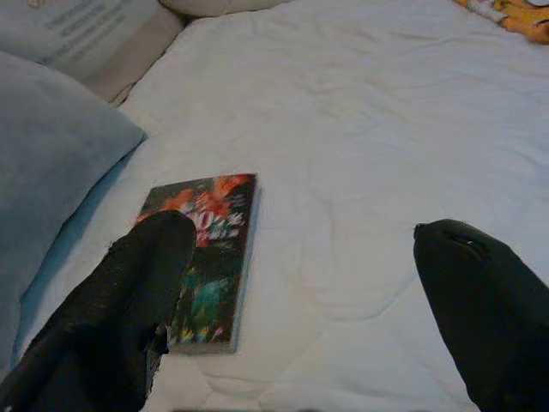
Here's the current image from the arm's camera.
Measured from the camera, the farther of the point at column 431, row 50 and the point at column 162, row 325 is the point at column 431, row 50.
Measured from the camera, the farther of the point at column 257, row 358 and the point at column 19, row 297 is the point at column 19, row 297.
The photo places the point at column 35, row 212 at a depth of 36.4 centimetres.
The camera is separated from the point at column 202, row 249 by 35.8 centimetres.
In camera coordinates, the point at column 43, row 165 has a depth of 38.3 centimetres.
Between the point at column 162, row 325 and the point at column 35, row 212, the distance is 36.7 centimetres.
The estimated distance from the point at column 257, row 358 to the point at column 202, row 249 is 12.3 centimetres.
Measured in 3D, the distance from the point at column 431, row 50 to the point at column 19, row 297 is 69.9 centimetres.
